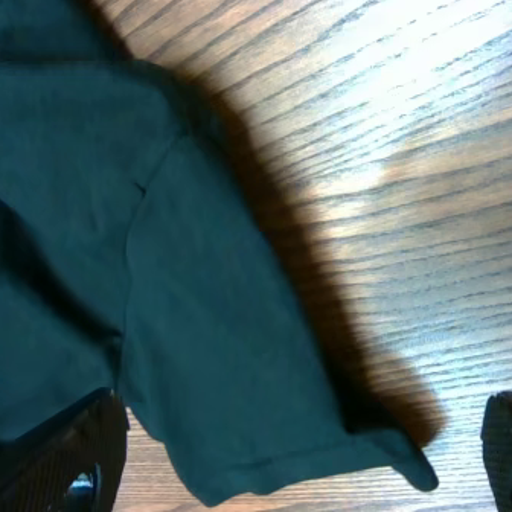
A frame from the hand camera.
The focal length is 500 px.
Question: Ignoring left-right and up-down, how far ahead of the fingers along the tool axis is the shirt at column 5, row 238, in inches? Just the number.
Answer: 6.2

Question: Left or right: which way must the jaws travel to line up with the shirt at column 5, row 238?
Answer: left

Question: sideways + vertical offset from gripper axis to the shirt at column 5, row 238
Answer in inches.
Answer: 6.1 left; 1.4 down

